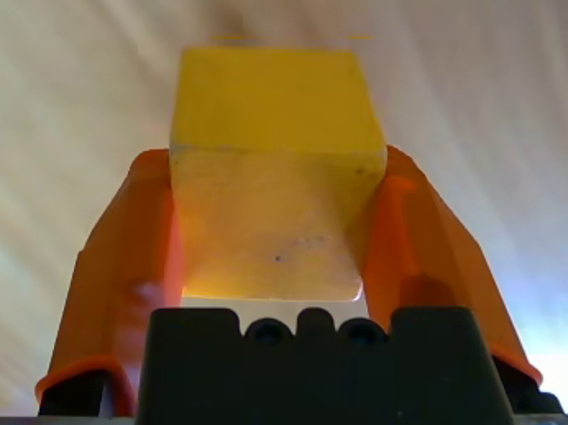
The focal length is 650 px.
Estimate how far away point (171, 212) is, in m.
0.125
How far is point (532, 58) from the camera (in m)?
0.170
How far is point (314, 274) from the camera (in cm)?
14.1
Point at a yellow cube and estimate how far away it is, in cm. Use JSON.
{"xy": [278, 143], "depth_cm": 12.4}
